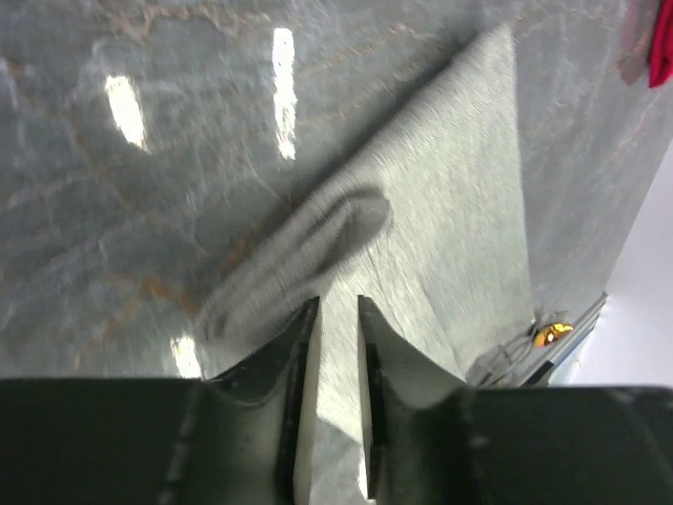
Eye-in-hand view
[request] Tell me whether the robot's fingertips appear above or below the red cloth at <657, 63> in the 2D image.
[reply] below
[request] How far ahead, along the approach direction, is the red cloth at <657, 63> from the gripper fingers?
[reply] approx. 246 mm
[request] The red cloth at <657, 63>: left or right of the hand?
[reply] right
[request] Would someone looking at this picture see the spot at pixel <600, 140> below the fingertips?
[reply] no
